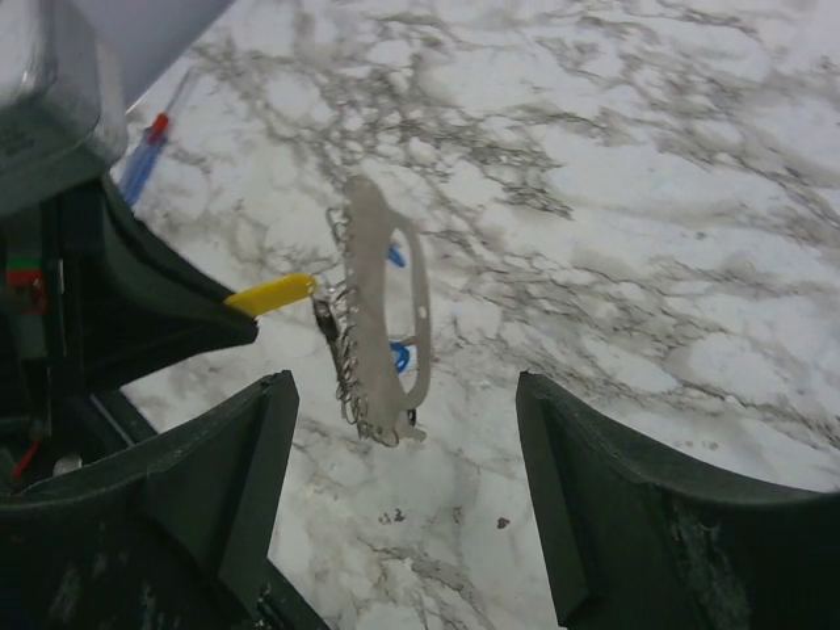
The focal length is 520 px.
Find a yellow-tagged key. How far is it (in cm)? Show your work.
Location: (293, 288)
Endpoints: (237, 308), (314, 280)
Size in the image = √((314 - 237)² + (308 - 280)²) = 82 px
Real size ≈ 3.9 cm
Depth = focal length × real size / size in the image = 520 × 3.9 / 82 = 24.7 cm
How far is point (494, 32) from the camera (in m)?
0.546
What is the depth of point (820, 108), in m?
0.429
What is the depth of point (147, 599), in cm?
7.1
